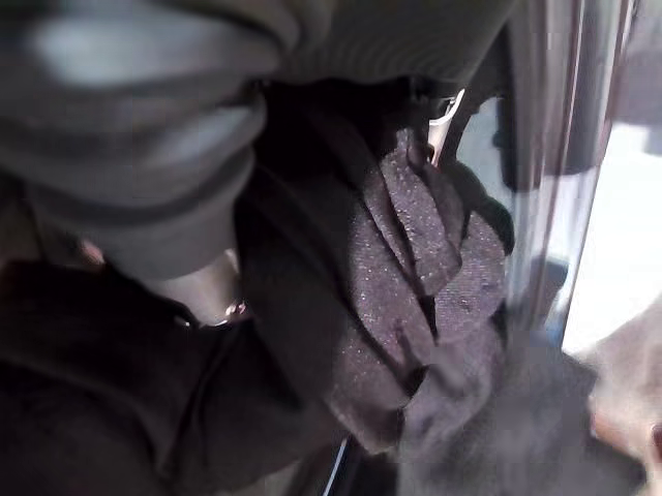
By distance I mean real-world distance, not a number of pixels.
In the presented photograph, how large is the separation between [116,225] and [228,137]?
3.0cm

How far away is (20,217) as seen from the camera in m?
0.13

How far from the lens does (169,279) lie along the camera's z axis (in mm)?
88

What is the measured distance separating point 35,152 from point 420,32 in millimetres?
75

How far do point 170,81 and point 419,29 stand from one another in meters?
0.05

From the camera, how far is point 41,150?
5.2 cm

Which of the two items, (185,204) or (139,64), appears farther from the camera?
(185,204)

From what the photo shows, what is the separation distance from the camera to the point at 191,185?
0.219ft

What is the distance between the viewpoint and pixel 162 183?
62mm

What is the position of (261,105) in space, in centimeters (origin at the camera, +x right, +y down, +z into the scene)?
(-1.1, -3.1, 6.4)

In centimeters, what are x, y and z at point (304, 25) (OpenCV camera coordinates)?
(-0.2, -4.1, 5.7)

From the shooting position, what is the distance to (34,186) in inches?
2.47

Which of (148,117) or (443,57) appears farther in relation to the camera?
(443,57)

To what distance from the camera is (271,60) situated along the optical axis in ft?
0.18

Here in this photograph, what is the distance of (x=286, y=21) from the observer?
0.05 meters

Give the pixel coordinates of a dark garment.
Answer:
(414, 280)
